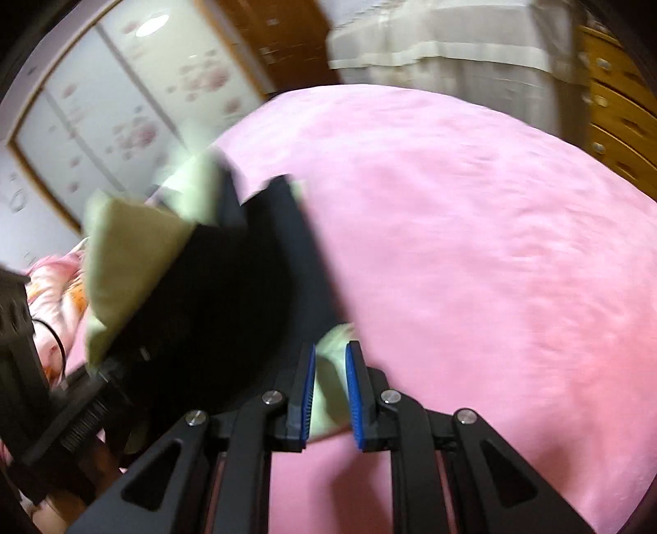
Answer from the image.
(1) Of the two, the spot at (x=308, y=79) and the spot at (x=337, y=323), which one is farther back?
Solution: That's the spot at (x=308, y=79).
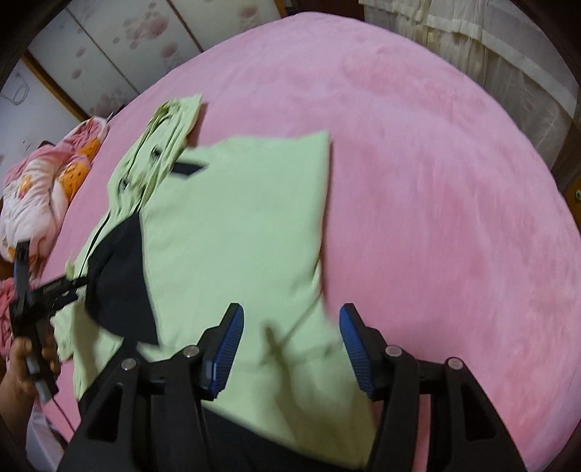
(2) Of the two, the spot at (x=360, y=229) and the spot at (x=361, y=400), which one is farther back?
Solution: That's the spot at (x=360, y=229).
